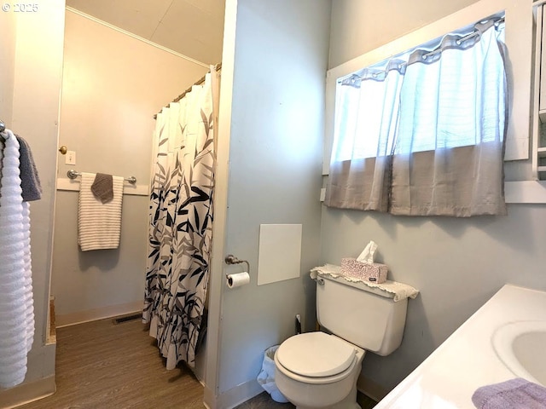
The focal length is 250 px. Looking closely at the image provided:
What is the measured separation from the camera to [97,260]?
2.21 metres

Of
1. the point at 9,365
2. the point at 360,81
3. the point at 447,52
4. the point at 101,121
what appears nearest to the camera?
the point at 9,365

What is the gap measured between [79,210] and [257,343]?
1827 mm

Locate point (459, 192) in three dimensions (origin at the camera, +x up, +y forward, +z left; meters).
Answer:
(0.05, 1.16, -0.87)

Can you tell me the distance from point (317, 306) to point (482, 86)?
4.58 feet

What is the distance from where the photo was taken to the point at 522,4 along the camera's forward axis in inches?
40.4

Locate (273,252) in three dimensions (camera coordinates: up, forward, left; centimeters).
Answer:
(-29, 148, 0)

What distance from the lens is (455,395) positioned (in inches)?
16.4

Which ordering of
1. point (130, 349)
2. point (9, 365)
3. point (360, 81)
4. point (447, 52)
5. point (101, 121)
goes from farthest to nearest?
1. point (101, 121)
2. point (130, 349)
3. point (360, 81)
4. point (447, 52)
5. point (9, 365)

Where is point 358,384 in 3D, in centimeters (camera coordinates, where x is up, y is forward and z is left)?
(-110, 151, -52)

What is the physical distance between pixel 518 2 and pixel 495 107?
16.9 inches

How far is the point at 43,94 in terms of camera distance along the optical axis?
51.9 inches

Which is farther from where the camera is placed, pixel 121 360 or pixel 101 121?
pixel 101 121

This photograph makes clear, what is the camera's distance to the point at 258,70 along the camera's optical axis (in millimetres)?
1385

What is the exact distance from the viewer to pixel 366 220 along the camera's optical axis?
1.51 meters

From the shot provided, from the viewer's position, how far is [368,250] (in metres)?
1.42

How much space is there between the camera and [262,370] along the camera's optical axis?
143cm

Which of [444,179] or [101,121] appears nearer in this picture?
[444,179]

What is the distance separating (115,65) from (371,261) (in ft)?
8.79

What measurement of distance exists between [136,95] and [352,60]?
1.98 meters

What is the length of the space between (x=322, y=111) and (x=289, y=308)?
4.44 feet

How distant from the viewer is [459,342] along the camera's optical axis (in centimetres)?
59

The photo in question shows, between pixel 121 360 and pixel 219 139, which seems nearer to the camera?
pixel 219 139
